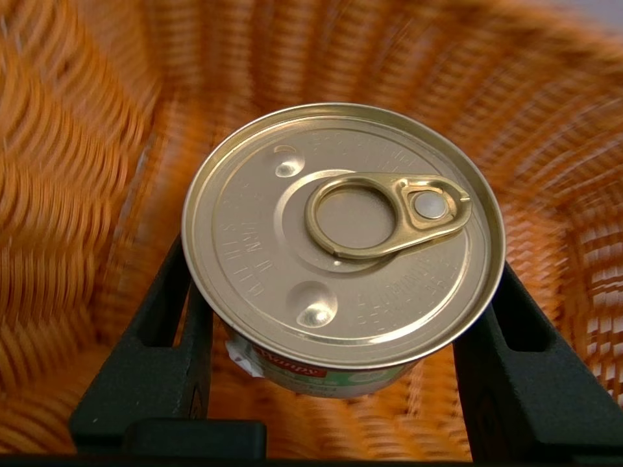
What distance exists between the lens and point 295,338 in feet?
0.27

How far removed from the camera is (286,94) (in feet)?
0.69

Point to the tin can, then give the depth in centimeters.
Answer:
[342,227], 9.5 centimeters

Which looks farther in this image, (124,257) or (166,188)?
(166,188)

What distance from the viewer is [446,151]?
4.23 inches

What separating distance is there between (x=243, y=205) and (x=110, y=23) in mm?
124

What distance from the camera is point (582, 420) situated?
0.07m

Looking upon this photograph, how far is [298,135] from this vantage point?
0.11 metres

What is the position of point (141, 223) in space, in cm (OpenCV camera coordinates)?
(-8.1, -0.5, 19.5)

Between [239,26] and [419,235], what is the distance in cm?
14.5

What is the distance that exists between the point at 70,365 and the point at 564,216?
10.10 inches

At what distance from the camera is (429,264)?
0.302 feet

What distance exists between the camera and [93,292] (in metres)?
0.17

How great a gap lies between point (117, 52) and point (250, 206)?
12.6 centimetres

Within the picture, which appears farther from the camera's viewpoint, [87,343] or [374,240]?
[87,343]

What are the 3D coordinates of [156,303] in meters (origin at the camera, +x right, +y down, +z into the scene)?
(-0.035, 0.016, 0.092)

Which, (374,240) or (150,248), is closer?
(374,240)

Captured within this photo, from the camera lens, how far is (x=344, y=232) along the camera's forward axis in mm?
94
